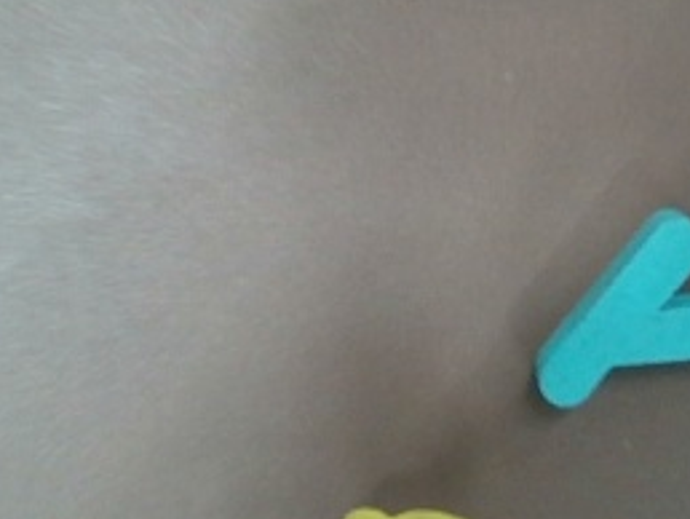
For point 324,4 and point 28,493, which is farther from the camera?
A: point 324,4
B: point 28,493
B: point 28,493
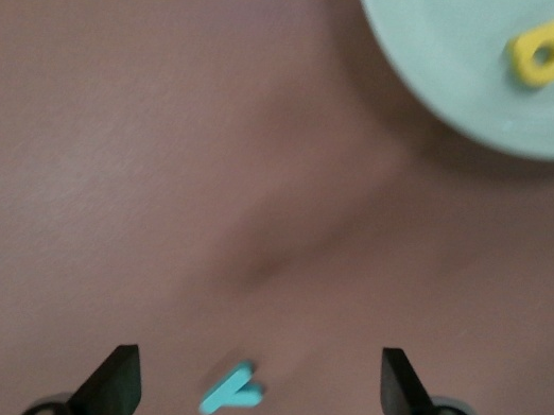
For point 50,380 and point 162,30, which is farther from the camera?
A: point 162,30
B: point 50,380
B: point 50,380
